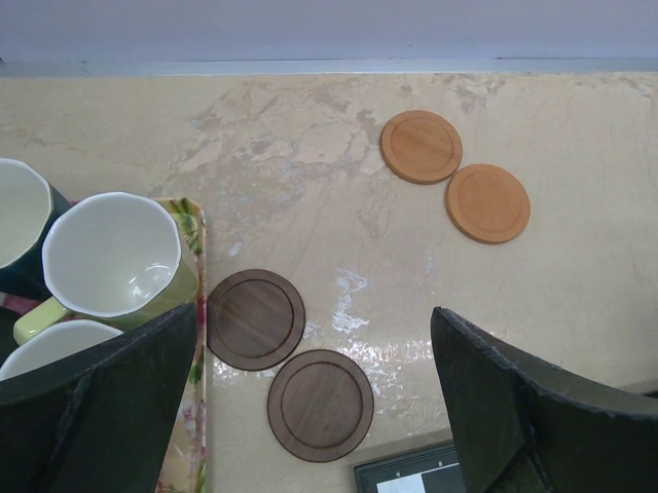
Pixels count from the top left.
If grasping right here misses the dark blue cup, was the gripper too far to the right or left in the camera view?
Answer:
Right
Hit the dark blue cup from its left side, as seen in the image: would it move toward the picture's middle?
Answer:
Yes
